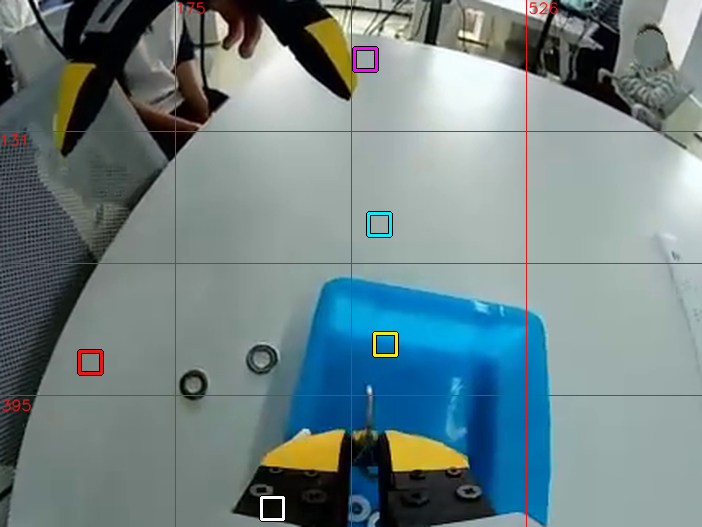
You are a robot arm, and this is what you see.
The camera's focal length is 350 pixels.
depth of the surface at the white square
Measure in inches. Around 2.3 inches.
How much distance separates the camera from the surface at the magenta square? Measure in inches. Around 20.2 inches.
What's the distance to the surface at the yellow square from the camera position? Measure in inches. Around 8.0 inches.
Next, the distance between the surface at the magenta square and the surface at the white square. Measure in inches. Around 23.8 inches.
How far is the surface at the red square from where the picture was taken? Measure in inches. Around 7.3 inches.
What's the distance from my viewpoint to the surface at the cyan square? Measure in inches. Around 10.8 inches.
